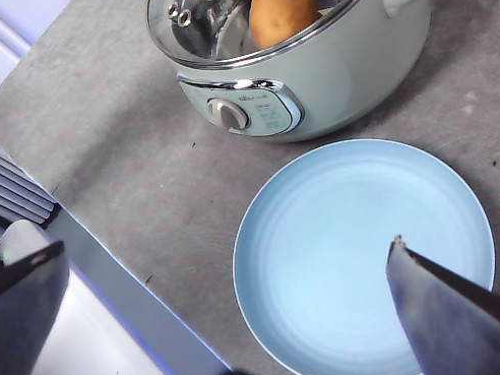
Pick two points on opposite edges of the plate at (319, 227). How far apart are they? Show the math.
True size ≈ 20.0 cm
Edges: (278, 361), (438, 160)
Size in the image = √((438 - 278)² + (361 - 160)²) = 257 px
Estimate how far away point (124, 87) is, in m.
0.64
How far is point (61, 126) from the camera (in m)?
0.67
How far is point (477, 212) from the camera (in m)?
0.33
